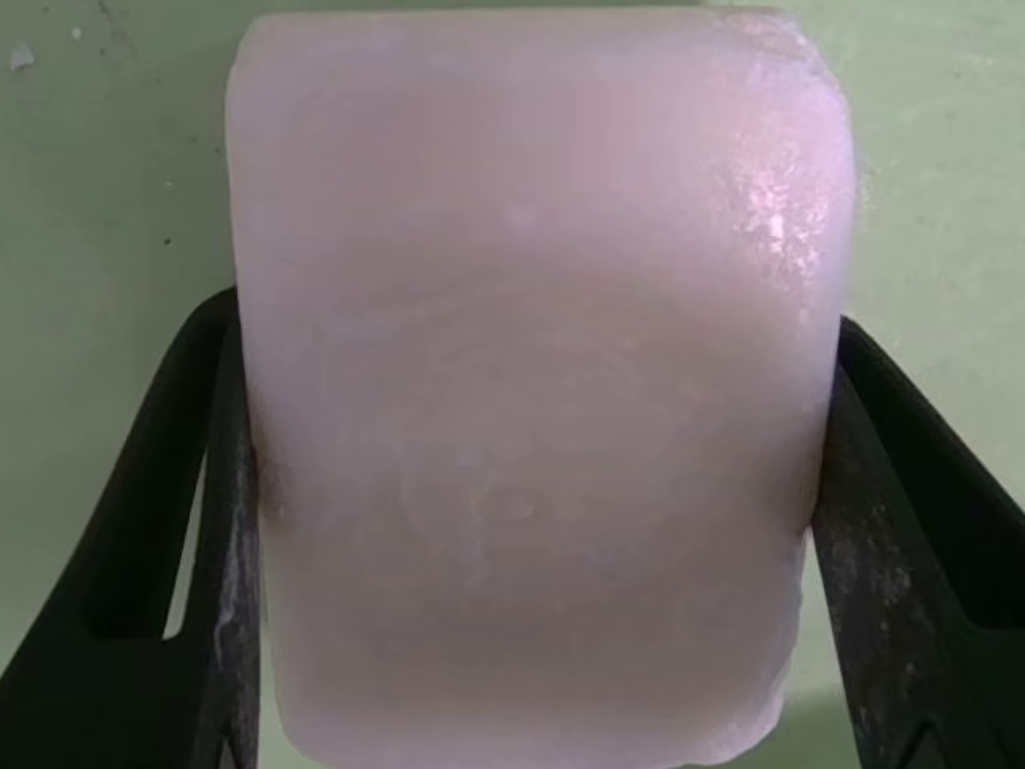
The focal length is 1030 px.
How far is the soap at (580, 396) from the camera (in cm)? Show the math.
Actual size ≈ 6.1 cm
Edges: (250, 402), (830, 393)
Size in pixels = √((830 - 250)² + (402 - 393)²) = 580 px
Depth = focal length · actual size / size in pixels = 1030 · 6.1 / 580 = 10.8 cm
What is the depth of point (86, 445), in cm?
13.0
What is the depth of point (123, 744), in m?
0.074
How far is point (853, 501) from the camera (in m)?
0.104
